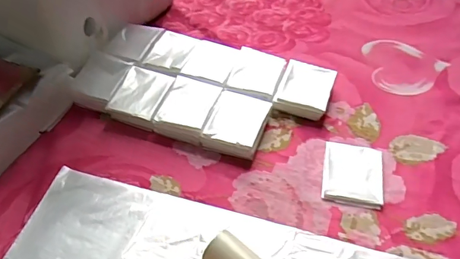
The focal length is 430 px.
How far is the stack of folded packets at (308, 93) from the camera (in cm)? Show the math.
Endpoints: (311, 64), (296, 116)
Real span ≈ 7.2 cm
Span in pixels = √((311 − 296)² + (116 − 64)²) = 54 px
Depth = focal length × real span / span in pixels = 430 × 7.2 / 54 = 57.3 cm
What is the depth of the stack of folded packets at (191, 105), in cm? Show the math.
Endpoints: (198, 80), (173, 138)
Real span ≈ 8.2 cm
Span in pixels = √((198 − 173)² + (138 − 80)²) = 63 px
Depth = focal length × real span / span in pixels = 430 × 8.2 / 63 = 56.0 cm
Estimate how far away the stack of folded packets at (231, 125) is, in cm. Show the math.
Endpoints: (243, 94), (224, 153)
Real span ≈ 7.9 cm
Span in pixels = √((243 − 224)² + (153 − 94)²) = 62 px
Depth = focal length × real span / span in pixels = 430 × 7.9 / 62 = 54.8 cm
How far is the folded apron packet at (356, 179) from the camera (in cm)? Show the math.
Endpoints: (353, 145), (353, 205)
Real span ≈ 6.9 cm
Span in pixels = 205 − 145 = 60 px
Depth = focal length × real span / span in pixels = 430 × 6.9 / 60 = 49.5 cm
